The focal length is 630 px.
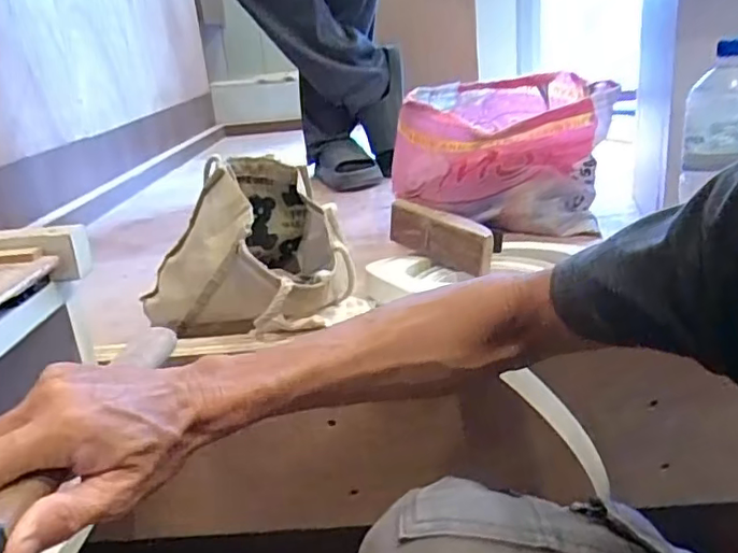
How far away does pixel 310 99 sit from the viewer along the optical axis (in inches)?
54.14

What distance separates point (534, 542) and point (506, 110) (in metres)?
0.839

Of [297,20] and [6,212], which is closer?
[6,212]

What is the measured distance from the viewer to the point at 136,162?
5.331ft

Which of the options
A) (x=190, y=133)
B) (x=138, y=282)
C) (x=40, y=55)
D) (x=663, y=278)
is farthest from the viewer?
(x=190, y=133)

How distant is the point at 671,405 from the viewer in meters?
0.581

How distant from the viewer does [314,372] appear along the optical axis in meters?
0.390

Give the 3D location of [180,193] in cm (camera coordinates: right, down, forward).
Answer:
(-44.4, -19.6, 147.8)

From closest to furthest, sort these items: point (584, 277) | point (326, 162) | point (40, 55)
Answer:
point (584, 277)
point (40, 55)
point (326, 162)

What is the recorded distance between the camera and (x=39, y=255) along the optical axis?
1.559 ft

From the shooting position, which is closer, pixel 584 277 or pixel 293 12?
pixel 584 277

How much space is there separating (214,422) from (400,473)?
306 mm

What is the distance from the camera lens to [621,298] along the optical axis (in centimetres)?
36.3

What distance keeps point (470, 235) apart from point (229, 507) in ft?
1.285

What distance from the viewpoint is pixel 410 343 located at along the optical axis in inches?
16.35

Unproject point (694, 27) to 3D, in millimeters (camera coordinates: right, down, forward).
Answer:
(369, -282, 711)

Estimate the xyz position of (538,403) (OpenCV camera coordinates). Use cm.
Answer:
(14.3, 10.7, 52.9)

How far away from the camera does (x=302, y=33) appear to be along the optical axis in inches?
48.28

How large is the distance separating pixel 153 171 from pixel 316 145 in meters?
0.465

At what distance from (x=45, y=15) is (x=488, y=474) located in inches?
44.64

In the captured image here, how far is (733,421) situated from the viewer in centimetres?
58.8

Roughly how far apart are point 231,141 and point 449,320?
1.872 metres

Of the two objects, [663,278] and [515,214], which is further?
[515,214]
